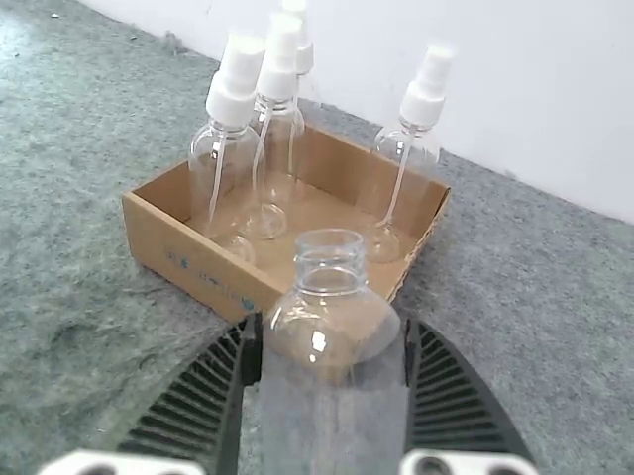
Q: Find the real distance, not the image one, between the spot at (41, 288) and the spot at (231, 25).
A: approx. 37.6 cm
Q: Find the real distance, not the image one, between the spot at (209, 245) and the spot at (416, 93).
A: approx. 14.6 cm
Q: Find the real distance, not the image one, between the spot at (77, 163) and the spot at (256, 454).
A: approx. 25.6 cm
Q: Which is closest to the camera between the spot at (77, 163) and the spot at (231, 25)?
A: the spot at (77, 163)
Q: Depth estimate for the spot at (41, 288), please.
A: approx. 25.8 cm
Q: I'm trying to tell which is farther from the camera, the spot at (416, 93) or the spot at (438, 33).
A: the spot at (438, 33)
